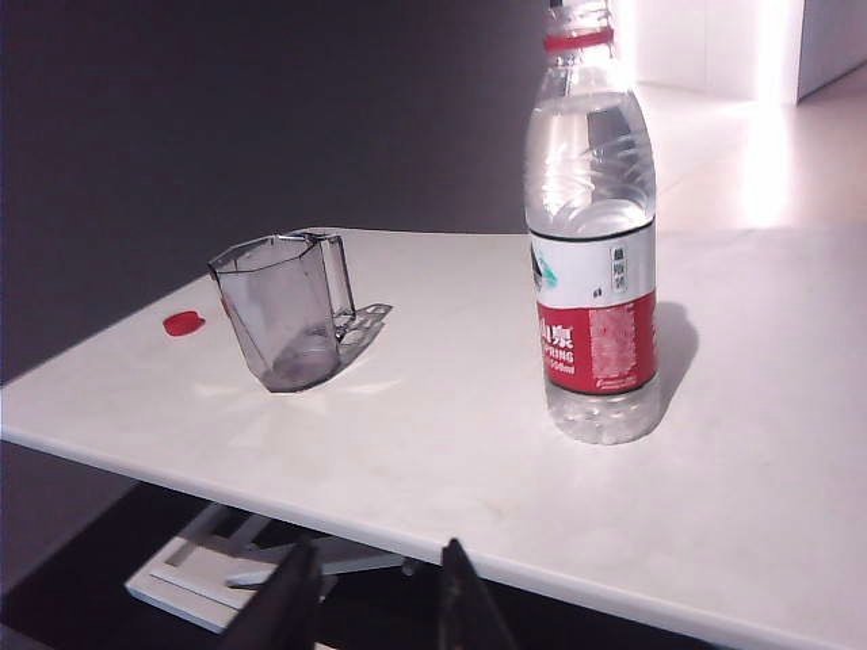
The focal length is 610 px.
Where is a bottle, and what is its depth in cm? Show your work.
Location: (588, 172)
Opposite edges: (527, 223), (652, 220)
Size in the image = sqrt((652 - 527)^2 + (223 - 220)^2) = 125 px
Real size ≈ 6.1 cm
Distance from the camera = focal length * real size / size in the image = 610 * 6.1 / 125 = 29.8 cm
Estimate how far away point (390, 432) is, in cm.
40.0
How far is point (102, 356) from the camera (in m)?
0.589
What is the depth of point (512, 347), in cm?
47.4
